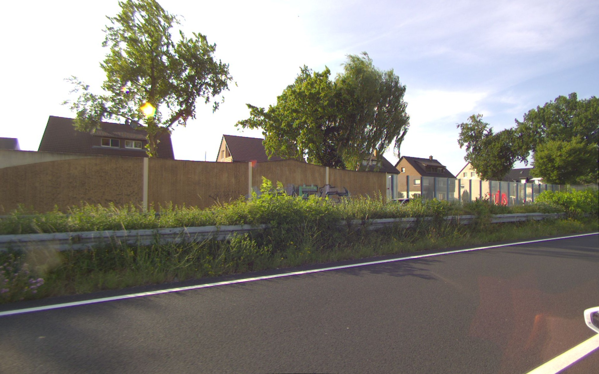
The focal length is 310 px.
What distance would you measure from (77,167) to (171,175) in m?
4.32

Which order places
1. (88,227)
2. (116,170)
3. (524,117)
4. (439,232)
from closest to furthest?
(88,227)
(439,232)
(116,170)
(524,117)

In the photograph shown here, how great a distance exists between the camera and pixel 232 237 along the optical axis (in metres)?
6.23

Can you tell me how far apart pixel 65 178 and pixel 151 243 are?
12.8 meters

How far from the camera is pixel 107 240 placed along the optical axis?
17.6 feet

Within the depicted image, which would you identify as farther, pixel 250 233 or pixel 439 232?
pixel 439 232

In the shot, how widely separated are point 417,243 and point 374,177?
17.4 m

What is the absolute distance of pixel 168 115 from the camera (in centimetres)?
2054

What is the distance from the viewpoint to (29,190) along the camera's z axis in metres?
14.3

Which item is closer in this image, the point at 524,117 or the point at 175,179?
the point at 175,179

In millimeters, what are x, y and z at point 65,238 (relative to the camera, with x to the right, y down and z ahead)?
(-3922, 787, 5096)

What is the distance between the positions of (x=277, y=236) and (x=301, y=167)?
15094 mm

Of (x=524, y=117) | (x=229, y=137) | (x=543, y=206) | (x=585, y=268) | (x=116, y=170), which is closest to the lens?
(x=585, y=268)

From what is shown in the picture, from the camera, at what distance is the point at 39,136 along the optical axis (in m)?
31.4

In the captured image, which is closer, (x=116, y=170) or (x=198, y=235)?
(x=198, y=235)

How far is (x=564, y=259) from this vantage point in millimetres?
6937

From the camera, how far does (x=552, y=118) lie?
185 feet

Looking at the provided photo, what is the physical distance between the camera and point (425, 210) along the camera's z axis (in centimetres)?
984

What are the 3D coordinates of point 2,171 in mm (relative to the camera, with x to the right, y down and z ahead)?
(-13488, -768, 13850)

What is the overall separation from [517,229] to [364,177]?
46.8ft

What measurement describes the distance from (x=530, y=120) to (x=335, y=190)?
186ft

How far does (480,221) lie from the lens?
10807 mm

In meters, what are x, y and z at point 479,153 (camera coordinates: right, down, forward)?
(27.23, -5.27, 47.10)
